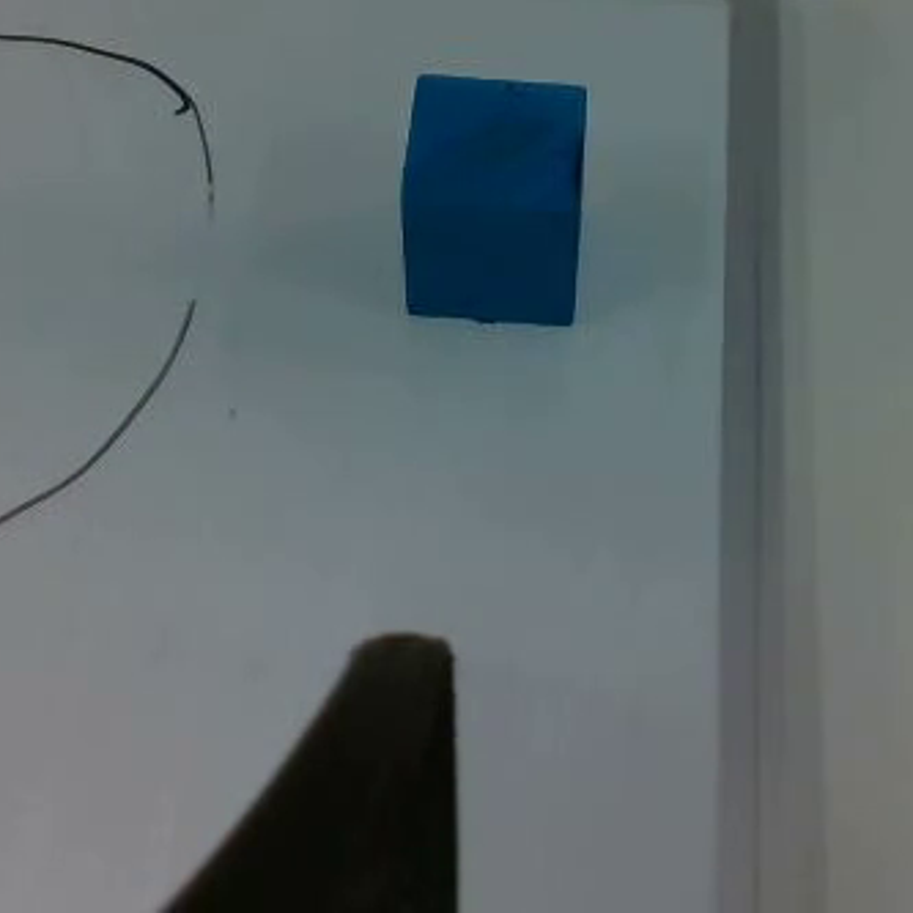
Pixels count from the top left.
Query: To grasp the blue cube, what opening width is needed?
Result: 4.7cm or so.
Query: What's the distance from my viewpoint to the blue cube?
Result: The camera is 45.2cm from the blue cube.
Query: longest dimension the blue cube
Result: It measures roughly 6.8cm.
